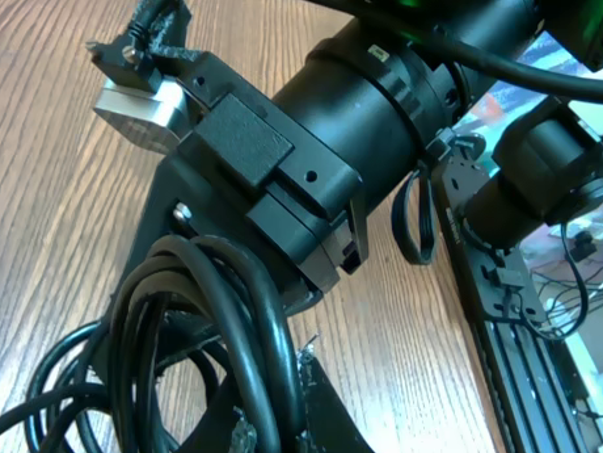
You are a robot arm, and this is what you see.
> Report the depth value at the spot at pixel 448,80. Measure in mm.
approximately 145 millimetres
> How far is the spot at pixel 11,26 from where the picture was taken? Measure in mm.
approximately 430 millimetres
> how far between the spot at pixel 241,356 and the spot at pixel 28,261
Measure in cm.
approximately 29.6 centimetres
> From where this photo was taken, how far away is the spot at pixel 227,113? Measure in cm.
approximately 12.7 centimetres
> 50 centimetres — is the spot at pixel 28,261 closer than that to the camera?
yes
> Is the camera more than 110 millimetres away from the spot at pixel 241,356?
no
